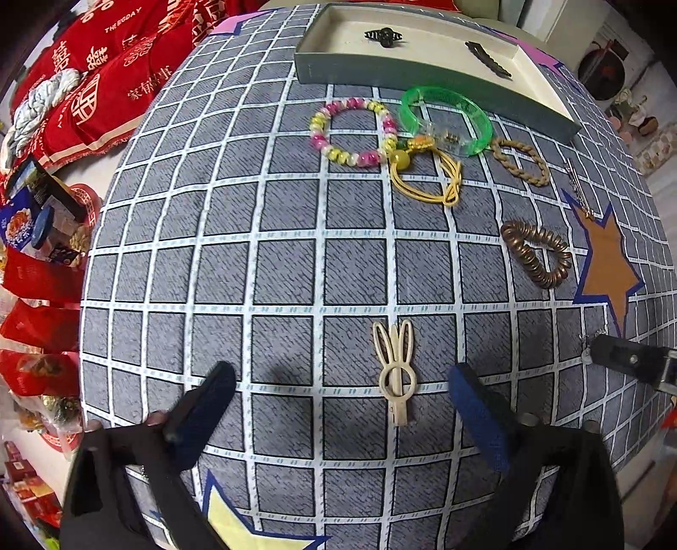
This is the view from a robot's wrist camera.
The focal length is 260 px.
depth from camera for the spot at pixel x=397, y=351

It's about 13.0 centimetres away.

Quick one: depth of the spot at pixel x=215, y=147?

That's 16.4 centimetres.

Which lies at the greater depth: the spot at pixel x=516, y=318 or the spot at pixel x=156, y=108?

The spot at pixel x=156, y=108.

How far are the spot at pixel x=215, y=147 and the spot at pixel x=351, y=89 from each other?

About 12.4 centimetres.

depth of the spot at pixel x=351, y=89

Roughly 17.7 centimetres from the viewpoint.

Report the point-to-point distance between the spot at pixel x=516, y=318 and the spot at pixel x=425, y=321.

Just about 6.2 centimetres.

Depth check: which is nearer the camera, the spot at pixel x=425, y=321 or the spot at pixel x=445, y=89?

Should be the spot at pixel x=425, y=321.

